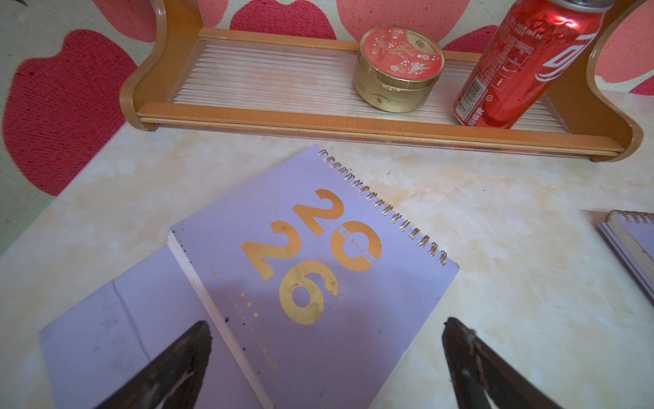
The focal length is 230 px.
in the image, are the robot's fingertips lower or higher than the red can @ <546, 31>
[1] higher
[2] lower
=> 2
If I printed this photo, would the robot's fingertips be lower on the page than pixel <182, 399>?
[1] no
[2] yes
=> 1
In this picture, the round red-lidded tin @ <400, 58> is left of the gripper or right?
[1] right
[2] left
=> 1
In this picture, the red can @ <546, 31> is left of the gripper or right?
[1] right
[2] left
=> 1
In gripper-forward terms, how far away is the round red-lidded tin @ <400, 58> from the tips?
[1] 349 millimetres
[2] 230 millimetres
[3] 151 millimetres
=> 2
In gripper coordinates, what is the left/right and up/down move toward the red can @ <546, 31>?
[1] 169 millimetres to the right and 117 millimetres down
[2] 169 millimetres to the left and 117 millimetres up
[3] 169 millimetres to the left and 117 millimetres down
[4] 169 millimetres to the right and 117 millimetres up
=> 4
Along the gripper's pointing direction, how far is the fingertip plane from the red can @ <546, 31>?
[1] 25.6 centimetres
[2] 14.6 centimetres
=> 2
